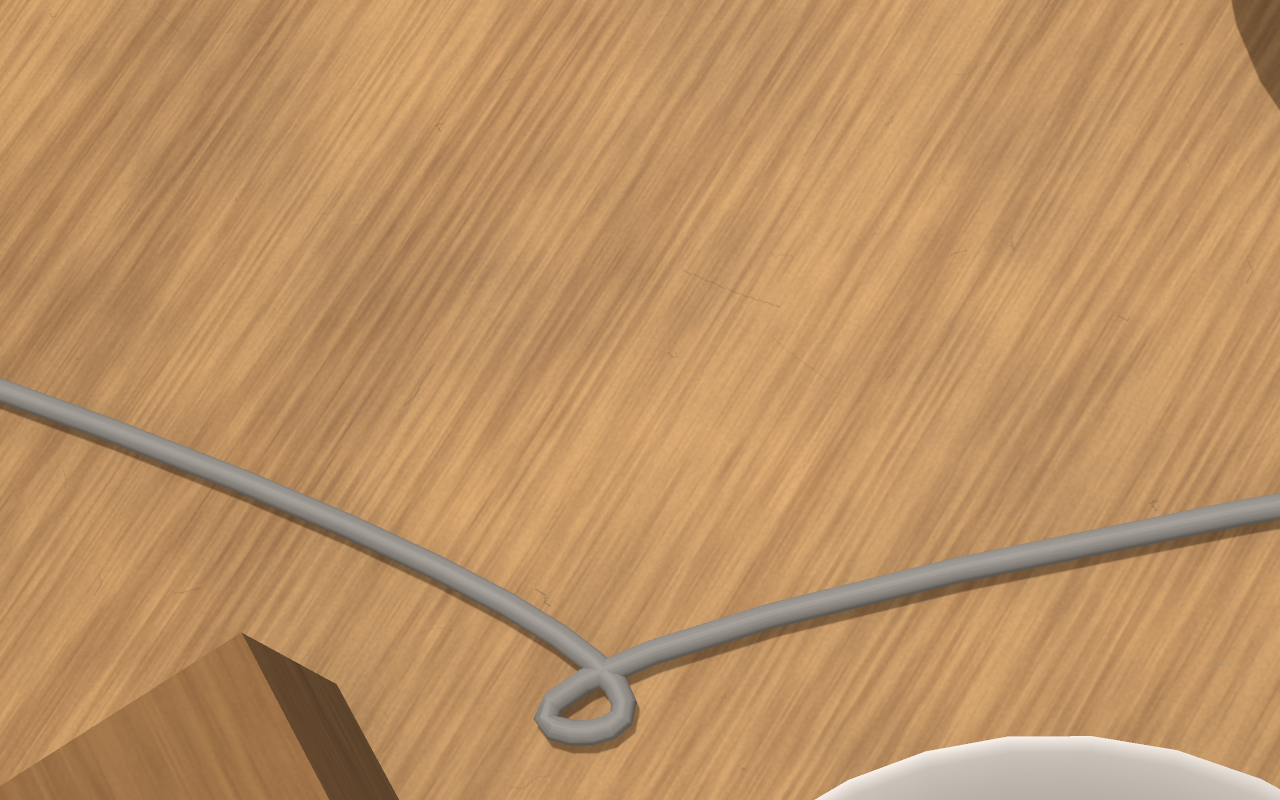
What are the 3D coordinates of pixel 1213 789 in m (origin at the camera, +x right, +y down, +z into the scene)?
(0.098, 0.067, 0.366)

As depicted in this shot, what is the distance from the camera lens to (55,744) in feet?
1.400

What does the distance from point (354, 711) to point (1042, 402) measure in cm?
14.6

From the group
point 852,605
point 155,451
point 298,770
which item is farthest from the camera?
point 155,451

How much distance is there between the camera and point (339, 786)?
371 mm

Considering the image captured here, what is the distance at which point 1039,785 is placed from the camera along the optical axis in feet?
1.222

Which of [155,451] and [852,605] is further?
[155,451]

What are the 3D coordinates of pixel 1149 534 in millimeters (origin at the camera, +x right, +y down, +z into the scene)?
(93, 25, 392)

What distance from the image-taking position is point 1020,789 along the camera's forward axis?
0.373m

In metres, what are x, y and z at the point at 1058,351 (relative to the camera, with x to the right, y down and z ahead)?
(0.080, -0.009, 0.411)

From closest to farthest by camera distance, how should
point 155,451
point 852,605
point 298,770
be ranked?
point 298,770, point 852,605, point 155,451

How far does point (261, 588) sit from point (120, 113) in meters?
0.115

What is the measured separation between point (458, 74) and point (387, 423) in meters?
0.078

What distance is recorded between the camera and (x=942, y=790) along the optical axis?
0.375m

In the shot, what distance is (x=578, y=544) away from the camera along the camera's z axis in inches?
16.46

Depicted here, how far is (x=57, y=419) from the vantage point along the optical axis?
444mm

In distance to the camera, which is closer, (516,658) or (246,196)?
(516,658)

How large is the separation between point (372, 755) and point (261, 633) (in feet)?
0.116

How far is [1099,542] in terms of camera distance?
15.49 inches

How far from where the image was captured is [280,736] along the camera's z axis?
0.364 meters

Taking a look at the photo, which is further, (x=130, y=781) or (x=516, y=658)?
(x=516, y=658)

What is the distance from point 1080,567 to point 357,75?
0.608 ft

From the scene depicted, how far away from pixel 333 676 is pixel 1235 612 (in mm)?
172
